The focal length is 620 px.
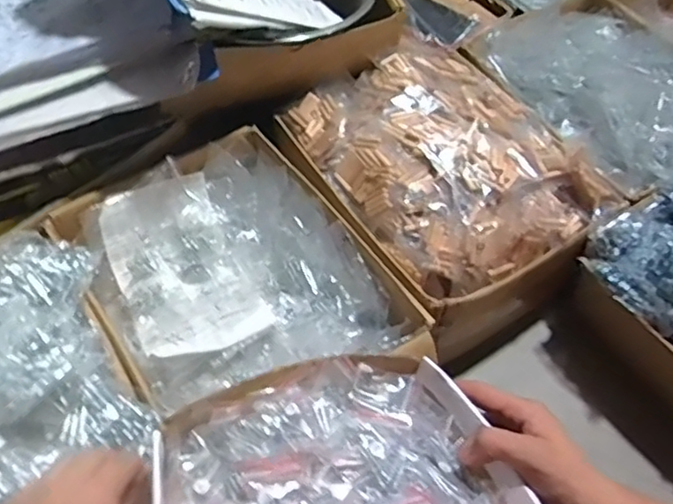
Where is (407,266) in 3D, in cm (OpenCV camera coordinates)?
(7.0, 1.4, 62.1)

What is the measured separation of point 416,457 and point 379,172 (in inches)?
11.55

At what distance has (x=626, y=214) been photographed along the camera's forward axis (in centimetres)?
62.6

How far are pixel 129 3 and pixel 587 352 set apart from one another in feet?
1.973

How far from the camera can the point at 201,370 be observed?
0.575m

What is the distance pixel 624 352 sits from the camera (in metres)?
0.674

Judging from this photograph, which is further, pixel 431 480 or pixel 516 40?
pixel 516 40

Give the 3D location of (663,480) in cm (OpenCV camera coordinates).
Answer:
(31.6, 22.1, 61.1)

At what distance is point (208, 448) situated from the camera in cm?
45.6

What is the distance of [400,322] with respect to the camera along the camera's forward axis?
61.0 cm

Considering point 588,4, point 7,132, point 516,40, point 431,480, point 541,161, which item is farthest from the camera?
point 588,4

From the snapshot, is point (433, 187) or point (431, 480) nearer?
point (431, 480)

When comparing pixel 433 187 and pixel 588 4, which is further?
pixel 588 4

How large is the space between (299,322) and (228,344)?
7.7cm

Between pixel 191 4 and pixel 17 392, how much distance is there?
33.4cm

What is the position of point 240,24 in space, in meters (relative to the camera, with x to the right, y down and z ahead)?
(-0.088, -0.208, 0.568)

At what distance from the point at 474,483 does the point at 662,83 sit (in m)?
0.605

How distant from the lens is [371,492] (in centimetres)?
43.9

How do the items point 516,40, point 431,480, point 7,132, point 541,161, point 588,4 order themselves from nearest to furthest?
point 431,480 < point 7,132 < point 541,161 < point 516,40 < point 588,4

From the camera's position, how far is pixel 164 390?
56.8 cm

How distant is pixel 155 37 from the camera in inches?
23.10

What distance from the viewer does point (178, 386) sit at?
575mm

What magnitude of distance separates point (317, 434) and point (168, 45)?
38.3cm
